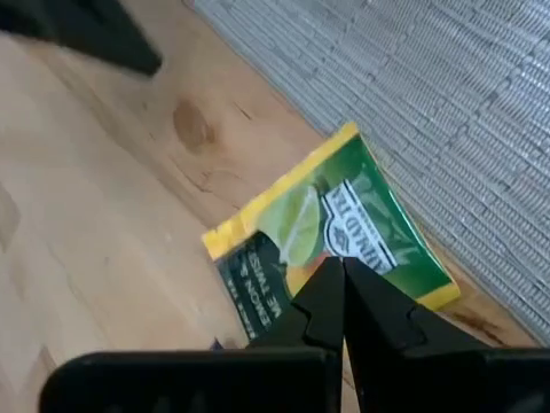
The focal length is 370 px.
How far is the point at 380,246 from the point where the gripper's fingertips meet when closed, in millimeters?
15

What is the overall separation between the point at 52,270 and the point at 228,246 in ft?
0.41

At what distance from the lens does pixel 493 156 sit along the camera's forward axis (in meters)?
0.10

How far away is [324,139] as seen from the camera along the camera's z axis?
12.9 cm

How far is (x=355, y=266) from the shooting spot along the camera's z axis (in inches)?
3.72

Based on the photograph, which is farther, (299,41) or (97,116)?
(97,116)

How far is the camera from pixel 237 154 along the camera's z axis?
15.0 centimetres

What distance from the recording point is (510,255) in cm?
9.5

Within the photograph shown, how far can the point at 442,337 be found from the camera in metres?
0.06

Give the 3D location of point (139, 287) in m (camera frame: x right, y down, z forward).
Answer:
(-0.062, 0.037, 0.177)

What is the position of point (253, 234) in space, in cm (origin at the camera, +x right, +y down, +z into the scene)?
(-0.8, 1.1, 14.3)

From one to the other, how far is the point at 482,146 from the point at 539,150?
0.01m

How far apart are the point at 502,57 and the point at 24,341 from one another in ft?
0.90

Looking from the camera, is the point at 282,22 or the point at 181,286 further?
the point at 181,286

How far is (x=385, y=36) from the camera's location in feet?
0.39

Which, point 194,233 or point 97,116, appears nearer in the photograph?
point 194,233

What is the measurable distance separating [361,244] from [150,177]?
0.350 feet

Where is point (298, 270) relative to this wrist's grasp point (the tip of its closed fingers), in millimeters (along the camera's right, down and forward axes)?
(-13, 4, 23)

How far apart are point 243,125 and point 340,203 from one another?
0.05 meters

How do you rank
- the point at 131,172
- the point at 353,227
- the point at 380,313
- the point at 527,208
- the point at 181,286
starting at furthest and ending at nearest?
the point at 131,172 → the point at 181,286 → the point at 353,227 → the point at 527,208 → the point at 380,313

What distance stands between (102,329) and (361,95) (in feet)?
0.54

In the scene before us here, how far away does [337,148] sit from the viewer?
0.412ft

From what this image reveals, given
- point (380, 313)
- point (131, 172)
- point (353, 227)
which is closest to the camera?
point (380, 313)

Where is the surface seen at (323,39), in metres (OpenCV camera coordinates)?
(0.018, -0.060, 0.131)

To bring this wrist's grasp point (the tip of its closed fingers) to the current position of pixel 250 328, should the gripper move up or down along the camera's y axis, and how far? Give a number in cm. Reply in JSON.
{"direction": "down", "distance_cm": 2.7}

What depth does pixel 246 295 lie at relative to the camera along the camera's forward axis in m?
0.14

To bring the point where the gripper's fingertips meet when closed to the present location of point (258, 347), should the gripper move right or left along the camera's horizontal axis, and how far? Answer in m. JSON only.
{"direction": "left", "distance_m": 0.024}
